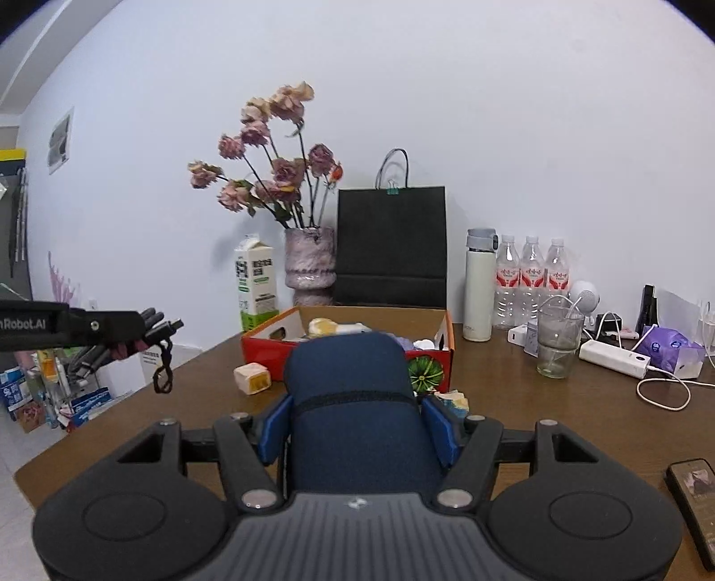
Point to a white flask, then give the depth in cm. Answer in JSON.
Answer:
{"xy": [481, 286], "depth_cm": 64.5}

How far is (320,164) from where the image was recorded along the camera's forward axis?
64.8cm

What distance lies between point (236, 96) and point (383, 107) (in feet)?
1.595

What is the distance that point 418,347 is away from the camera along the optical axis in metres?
0.607

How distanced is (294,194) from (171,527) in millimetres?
710

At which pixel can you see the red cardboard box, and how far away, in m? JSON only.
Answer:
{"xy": [264, 353], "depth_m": 0.510}

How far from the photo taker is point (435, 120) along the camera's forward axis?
2.309ft

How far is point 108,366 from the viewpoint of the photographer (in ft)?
4.509

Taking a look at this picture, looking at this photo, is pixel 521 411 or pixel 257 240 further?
pixel 257 240

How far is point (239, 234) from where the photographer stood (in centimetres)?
94.7

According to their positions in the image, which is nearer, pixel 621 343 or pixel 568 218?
pixel 621 343

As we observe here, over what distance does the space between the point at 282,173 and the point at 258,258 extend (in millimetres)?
201

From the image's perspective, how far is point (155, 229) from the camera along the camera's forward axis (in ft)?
3.425

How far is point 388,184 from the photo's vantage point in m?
0.782

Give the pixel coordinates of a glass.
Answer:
(554, 344)

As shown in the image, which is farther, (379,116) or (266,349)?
(379,116)

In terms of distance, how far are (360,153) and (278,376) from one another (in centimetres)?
59.9

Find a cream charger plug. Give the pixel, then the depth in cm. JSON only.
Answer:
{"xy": [253, 378], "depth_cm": 47.2}

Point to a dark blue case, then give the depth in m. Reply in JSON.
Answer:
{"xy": [353, 402], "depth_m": 0.120}

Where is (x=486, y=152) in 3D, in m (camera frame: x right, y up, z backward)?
(0.310, 0.412, -0.691)

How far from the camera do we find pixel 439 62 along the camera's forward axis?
64.9 cm

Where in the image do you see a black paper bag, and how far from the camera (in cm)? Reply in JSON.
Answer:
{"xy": [391, 246], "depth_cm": 72.0}

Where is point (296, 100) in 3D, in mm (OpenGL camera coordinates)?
(-116, 411, -510)
